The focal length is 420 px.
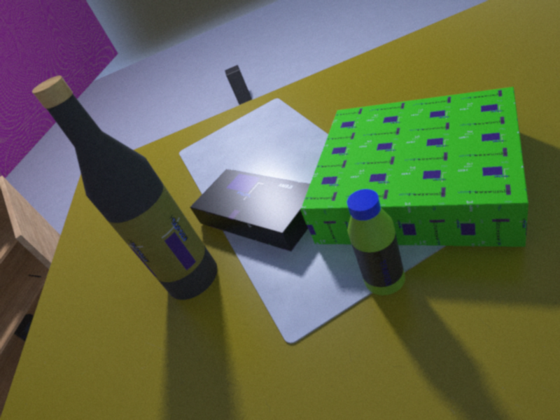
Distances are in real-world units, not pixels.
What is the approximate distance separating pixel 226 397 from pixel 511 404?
265mm

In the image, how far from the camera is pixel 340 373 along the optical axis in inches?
16.30

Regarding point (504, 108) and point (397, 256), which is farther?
point (504, 108)

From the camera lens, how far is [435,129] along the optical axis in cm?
53.1

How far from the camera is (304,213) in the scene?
1.675 feet

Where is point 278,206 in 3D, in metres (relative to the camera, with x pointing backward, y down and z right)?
(-0.569, -0.005, -0.001)

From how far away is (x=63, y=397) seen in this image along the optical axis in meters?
0.507

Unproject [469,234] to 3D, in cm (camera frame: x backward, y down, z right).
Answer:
(-45.5, 2.7, 20.6)

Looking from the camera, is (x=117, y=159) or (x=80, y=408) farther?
(x=80, y=408)

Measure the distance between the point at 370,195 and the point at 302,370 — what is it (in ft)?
0.631

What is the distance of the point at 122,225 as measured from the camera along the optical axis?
466 mm

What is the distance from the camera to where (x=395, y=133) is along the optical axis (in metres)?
0.553

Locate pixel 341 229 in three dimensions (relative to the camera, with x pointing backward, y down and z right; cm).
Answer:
(-51.1, 2.4, 7.5)

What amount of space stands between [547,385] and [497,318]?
6.9cm

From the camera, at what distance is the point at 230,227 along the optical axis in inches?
23.83

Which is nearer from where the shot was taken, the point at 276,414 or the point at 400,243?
the point at 276,414

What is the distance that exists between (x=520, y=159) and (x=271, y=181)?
1.041 ft

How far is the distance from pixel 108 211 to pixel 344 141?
0.318 metres

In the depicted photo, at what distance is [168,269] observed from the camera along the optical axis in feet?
1.693

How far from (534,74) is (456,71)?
4.89 inches

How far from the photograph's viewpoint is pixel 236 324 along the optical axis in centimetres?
50.0
